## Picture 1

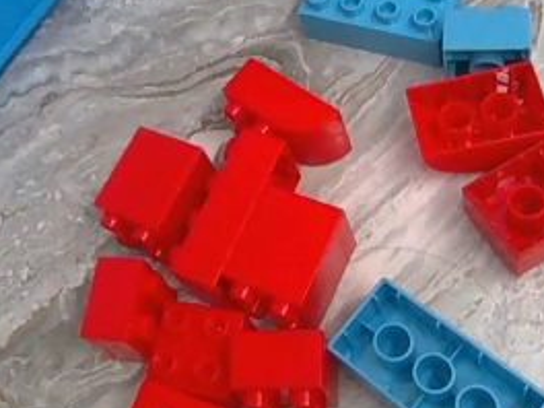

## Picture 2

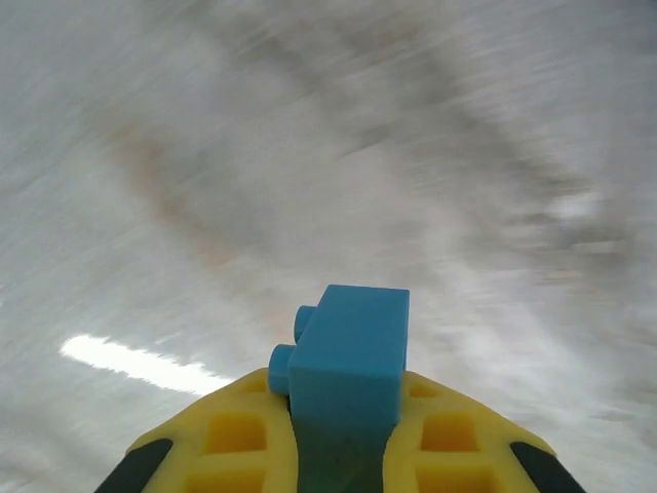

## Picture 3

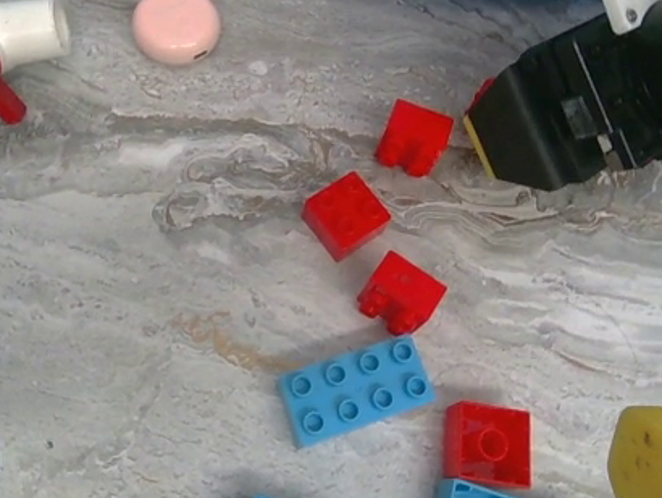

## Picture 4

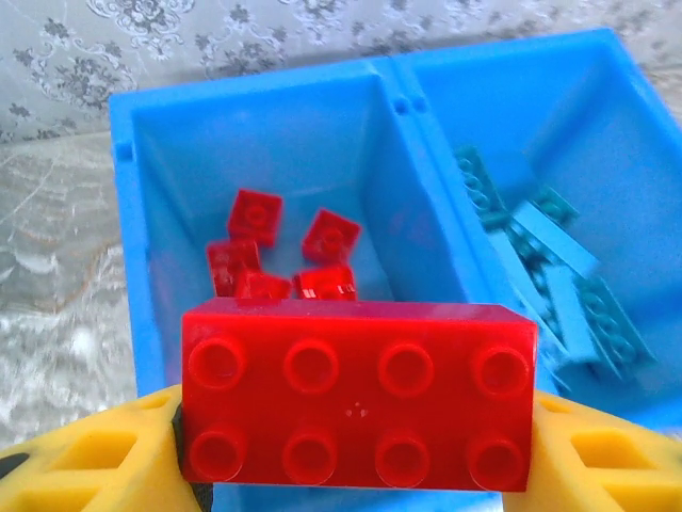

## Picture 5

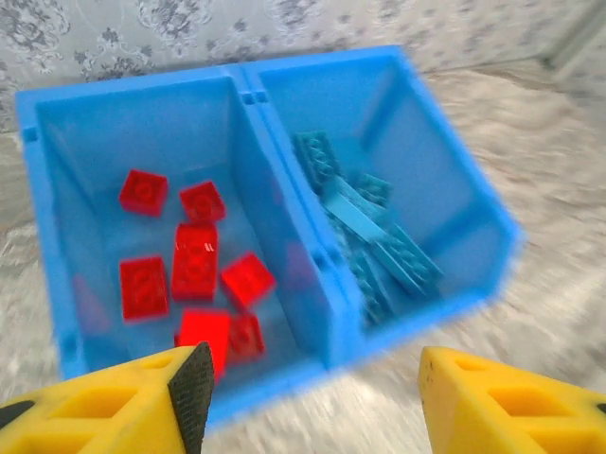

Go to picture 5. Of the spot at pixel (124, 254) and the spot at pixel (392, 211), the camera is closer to the spot at pixel (124, 254).
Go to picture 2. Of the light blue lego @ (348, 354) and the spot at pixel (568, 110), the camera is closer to the light blue lego @ (348, 354).
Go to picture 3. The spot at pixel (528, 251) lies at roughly 0.344 m from the camera.
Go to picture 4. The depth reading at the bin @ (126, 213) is 0.187 m.
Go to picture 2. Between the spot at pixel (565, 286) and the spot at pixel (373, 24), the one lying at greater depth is the spot at pixel (565, 286).
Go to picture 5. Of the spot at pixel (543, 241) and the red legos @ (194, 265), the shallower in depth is the red legos @ (194, 265).
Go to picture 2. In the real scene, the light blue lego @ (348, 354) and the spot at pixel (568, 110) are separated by 0.199 m, point to point.
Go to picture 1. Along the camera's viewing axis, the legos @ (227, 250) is 0.298 m out.
